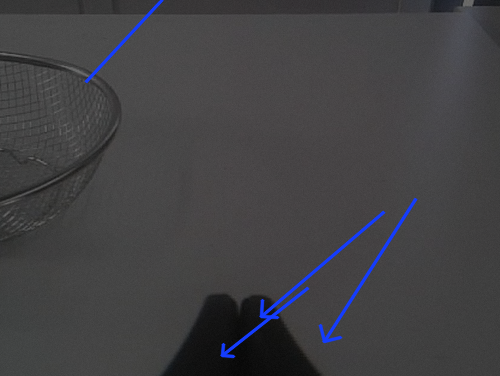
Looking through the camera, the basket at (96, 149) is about 34.9cm away.
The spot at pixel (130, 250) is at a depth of 36.9cm.
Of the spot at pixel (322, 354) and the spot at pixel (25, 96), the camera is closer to the spot at pixel (322, 354).
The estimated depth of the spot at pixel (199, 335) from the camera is 9.9cm.
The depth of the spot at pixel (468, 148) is 48.0cm.
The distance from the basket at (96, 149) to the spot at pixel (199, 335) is 26.8cm.
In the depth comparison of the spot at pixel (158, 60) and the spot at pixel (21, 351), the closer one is the spot at pixel (21, 351).
